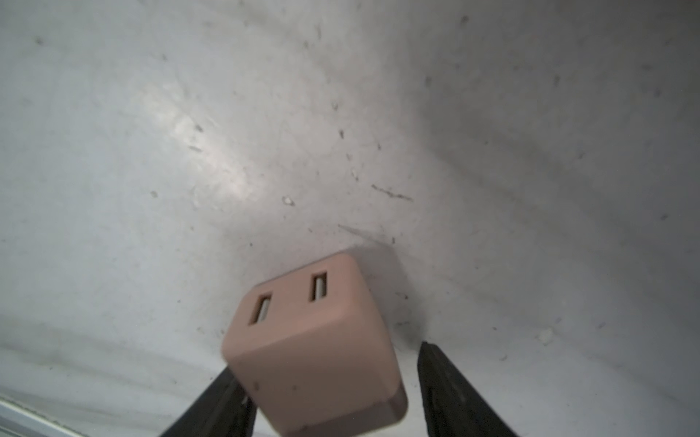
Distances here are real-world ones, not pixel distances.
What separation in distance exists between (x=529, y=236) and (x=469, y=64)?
2.19 inches

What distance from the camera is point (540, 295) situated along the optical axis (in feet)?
0.30

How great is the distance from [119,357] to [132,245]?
49mm

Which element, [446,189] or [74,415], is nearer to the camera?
[446,189]

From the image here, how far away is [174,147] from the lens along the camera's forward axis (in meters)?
0.07

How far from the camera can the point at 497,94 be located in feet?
0.21

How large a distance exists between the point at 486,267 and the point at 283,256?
7.0cm

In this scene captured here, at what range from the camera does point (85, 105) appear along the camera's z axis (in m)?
0.06

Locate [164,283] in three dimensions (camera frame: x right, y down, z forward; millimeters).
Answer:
(-59, 20, 82)

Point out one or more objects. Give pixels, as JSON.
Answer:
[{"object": "pinkish-beige plug", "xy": [311, 340]}]

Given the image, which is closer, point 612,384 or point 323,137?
point 323,137

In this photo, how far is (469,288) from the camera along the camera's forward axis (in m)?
0.09

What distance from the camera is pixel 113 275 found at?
0.08 m

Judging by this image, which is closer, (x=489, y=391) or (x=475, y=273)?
(x=475, y=273)

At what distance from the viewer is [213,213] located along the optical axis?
2.89 inches

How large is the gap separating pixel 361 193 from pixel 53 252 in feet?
0.32

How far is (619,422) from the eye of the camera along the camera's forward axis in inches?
4.92

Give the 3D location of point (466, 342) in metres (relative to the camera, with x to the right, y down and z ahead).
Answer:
(0.051, 0.047, 0.099)
